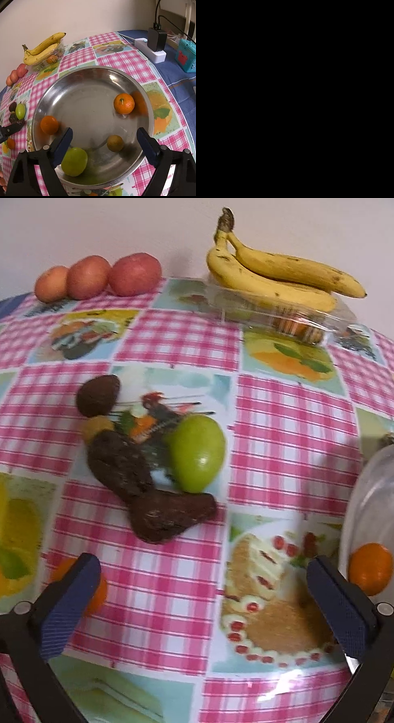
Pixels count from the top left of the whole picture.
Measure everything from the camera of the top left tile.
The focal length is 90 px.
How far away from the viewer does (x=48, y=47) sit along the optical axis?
293mm

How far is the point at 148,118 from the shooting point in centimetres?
11.8

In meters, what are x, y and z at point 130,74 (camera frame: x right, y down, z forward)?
(0.077, -0.057, 0.205)

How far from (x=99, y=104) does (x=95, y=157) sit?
10.1cm

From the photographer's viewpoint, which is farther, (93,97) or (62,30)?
(62,30)

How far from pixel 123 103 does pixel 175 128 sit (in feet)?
0.379

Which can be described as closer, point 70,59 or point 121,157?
point 121,157

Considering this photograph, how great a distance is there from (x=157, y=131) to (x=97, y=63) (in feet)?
0.710

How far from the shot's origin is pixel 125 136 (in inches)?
5.52

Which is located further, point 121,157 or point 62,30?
point 62,30

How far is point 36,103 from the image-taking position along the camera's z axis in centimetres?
23.4

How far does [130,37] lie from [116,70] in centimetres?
24.4

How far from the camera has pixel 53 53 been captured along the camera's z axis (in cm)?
29.9

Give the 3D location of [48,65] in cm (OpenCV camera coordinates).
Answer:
(-20.4, -13.4, 32.8)

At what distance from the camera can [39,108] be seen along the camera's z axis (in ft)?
0.595

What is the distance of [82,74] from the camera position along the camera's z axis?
8.22 inches

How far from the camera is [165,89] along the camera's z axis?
164 mm
